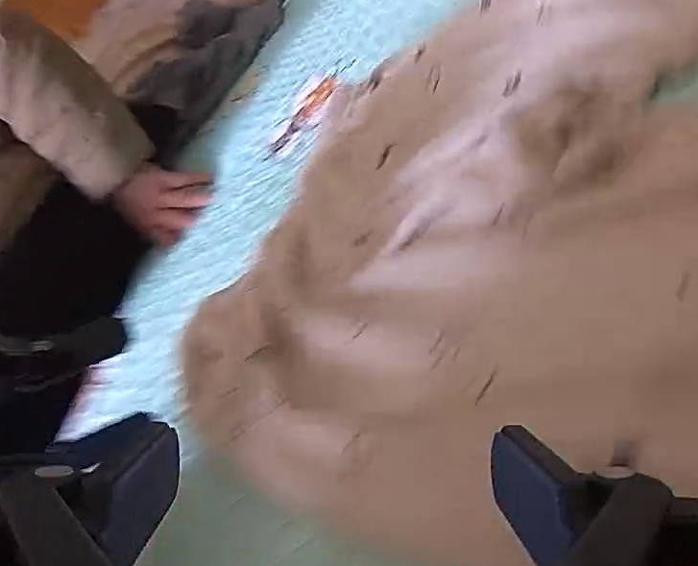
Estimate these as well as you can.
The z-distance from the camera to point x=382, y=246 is 0.33 m.
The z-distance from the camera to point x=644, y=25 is 0.28 m.
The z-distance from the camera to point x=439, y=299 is 0.27 m.
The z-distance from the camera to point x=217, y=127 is 0.92 m.
